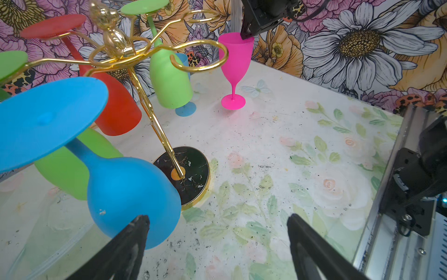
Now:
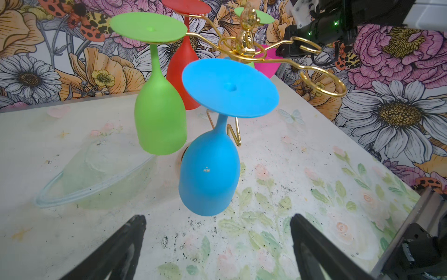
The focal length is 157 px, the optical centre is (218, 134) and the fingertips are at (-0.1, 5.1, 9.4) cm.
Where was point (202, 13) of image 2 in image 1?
[70, 28]
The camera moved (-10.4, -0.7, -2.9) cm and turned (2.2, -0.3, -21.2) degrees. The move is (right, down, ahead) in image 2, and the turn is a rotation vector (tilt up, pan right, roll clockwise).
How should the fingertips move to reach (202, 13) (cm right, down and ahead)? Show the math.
Same point in image 1: (70, 28)
Lens distortion: small
Without the rotation = (70, 28) rotated by (-2.2, 0.3, 21.2) degrees = (121, -7)
Parallax in x = 121 − 202 = -81 px
Pixels from centre = 121 − 218 = -97 px
Depth = (focal length × move right − pixels from centre × move ahead) ÷ parallax = (157 × (-10.4) − (-97) × (-2.9)) ÷ (-81) = (-1632.8 − 281.3) ÷ (-81) = -1914.1 ÷ (-81) = 23.6 cm
Right of the camera ≈ -2.3 cm
Down from the camera ≈ -17.0 cm
Offset = (right, down, depth) − fingertips = (-2.3, -17.0, 23.6) − (-0.1, 5.1, 9.4) = (-2.2, -22.1, 14.2) cm
Would the fingertips close on that exact spot? no
